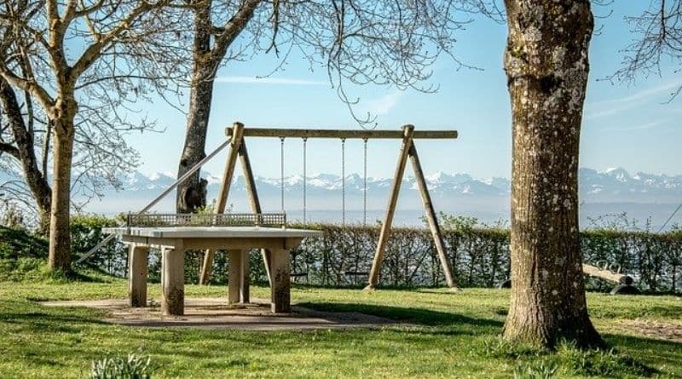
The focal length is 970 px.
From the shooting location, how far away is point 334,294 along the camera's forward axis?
1560cm

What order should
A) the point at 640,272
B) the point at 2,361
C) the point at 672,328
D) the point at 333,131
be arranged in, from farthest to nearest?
the point at 640,272 → the point at 333,131 → the point at 672,328 → the point at 2,361

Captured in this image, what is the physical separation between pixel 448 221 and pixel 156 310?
29.9 ft

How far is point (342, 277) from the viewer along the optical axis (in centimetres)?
1939

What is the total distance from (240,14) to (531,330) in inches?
485

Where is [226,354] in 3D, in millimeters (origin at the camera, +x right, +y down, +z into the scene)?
(-974, 1405, 8273)

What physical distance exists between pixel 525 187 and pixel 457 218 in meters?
11.4

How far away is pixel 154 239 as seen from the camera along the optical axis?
37.4 ft

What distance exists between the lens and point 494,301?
14.8m

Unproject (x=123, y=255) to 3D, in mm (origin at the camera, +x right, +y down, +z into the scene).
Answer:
(-4325, 1320, 19344)

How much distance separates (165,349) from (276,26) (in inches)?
226

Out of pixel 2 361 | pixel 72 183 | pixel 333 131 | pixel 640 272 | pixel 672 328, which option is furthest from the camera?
pixel 72 183

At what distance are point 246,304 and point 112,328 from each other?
326 centimetres

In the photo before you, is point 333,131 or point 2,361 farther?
point 333,131

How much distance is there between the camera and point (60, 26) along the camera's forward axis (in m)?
16.7

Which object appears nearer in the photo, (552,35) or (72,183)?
(552,35)

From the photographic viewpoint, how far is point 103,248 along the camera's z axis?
19.3 m

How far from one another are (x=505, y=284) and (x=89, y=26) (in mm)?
9047

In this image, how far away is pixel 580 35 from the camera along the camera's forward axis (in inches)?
335

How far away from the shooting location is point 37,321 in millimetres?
10242

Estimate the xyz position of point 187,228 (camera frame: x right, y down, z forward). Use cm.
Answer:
(-188, 48, 1198)

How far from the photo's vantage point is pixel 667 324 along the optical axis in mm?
12242

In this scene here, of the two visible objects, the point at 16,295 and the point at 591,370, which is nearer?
the point at 591,370
